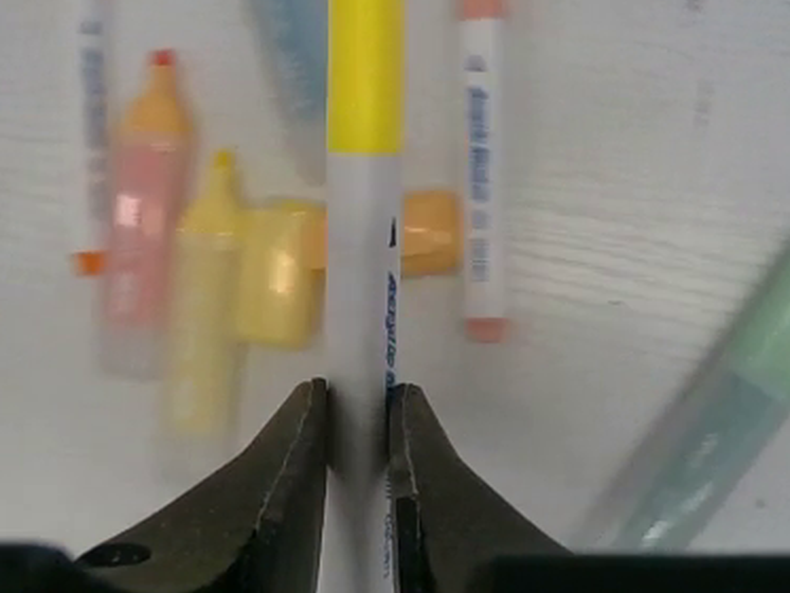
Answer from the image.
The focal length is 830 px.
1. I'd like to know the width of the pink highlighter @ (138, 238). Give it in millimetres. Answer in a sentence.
The pink highlighter @ (138, 238) has a width of 22 millimetres.
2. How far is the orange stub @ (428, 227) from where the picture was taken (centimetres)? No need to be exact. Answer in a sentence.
In camera coordinates, the orange stub @ (428, 227) has a depth of 23 centimetres.
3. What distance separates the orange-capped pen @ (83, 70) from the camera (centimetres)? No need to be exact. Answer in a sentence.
The estimated depth of the orange-capped pen @ (83, 70) from the camera is 27 centimetres.
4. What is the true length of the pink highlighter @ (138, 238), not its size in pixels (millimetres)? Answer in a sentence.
A ruler laid along the pink highlighter @ (138, 238) would read about 102 millimetres.
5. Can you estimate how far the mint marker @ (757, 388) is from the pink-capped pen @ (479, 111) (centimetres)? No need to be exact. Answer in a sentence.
The pink-capped pen @ (479, 111) and the mint marker @ (757, 388) sit about 11 centimetres from each other.
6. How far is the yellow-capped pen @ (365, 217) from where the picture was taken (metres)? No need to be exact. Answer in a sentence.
Seen from the camera, the yellow-capped pen @ (365, 217) lies at a depth of 0.14 metres.
